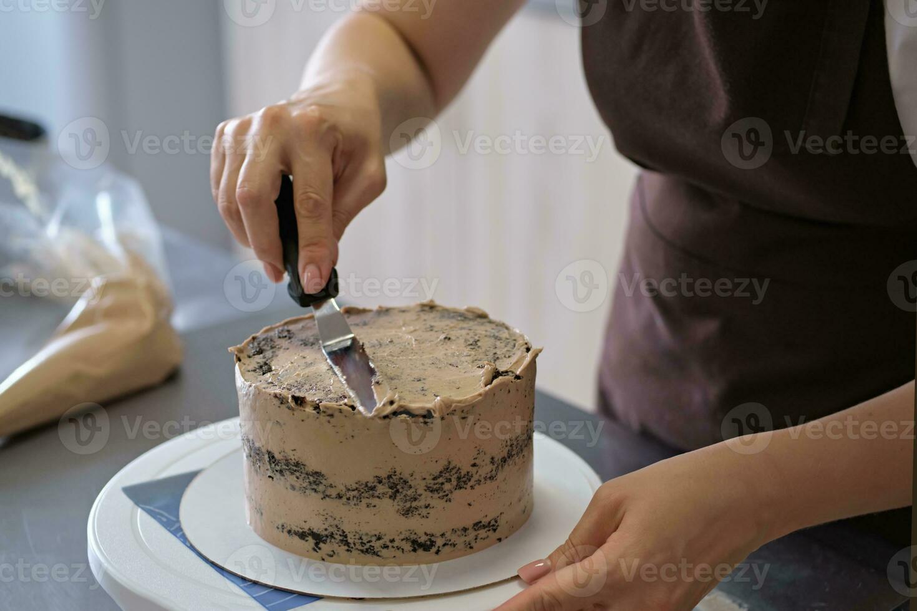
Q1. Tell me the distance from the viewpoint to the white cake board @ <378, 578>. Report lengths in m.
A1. 0.715 m

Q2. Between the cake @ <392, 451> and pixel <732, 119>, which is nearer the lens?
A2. the cake @ <392, 451>

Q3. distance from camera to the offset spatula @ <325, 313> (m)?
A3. 0.778 m

